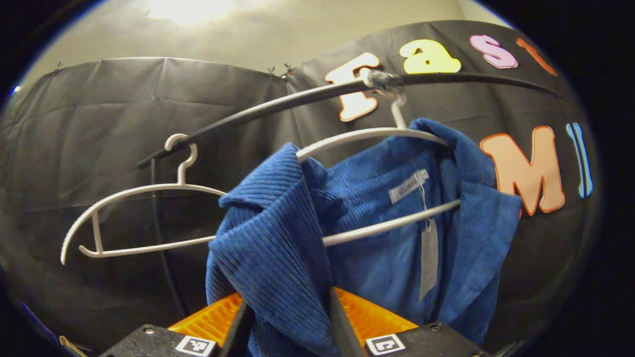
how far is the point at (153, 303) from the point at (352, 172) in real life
about 0.683 m
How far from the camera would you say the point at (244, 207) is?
about 0.109 m
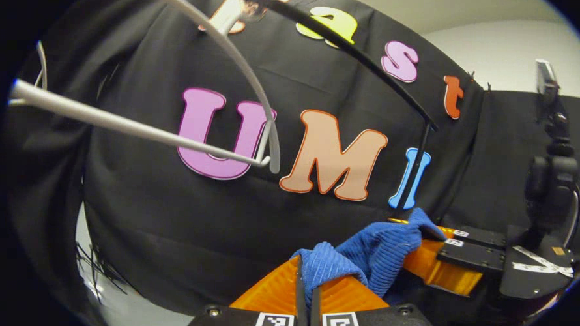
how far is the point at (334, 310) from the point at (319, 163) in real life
about 0.535 m
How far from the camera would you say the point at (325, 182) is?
about 0.606 m
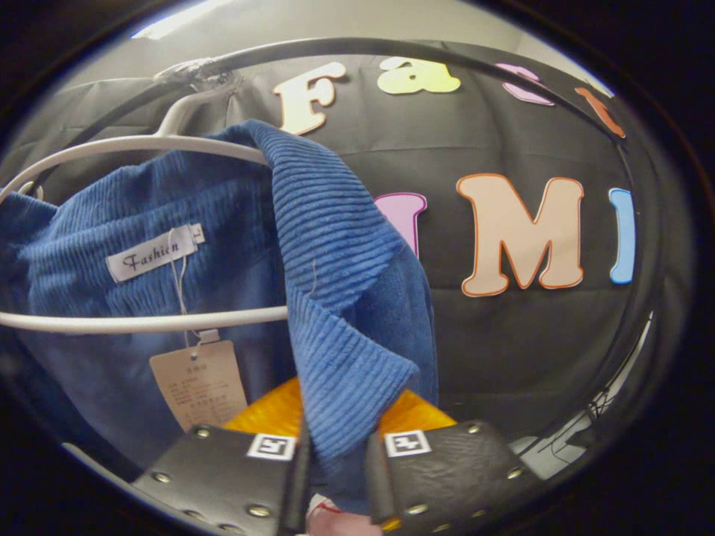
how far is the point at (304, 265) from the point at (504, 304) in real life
about 0.540 m
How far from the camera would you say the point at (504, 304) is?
about 0.476 m
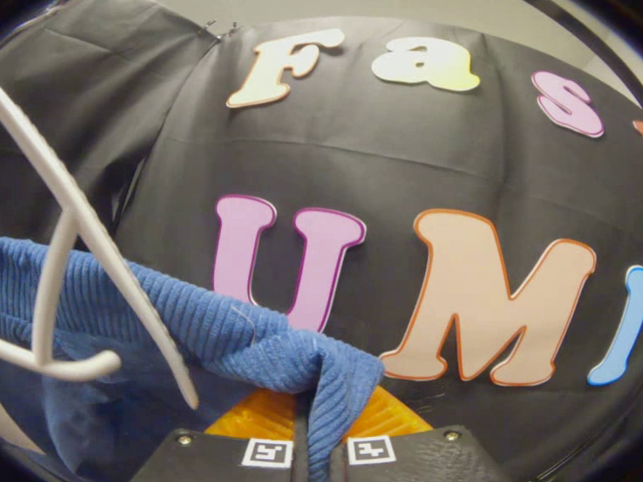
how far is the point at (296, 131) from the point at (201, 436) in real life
about 0.531 m
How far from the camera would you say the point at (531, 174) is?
about 0.350 m
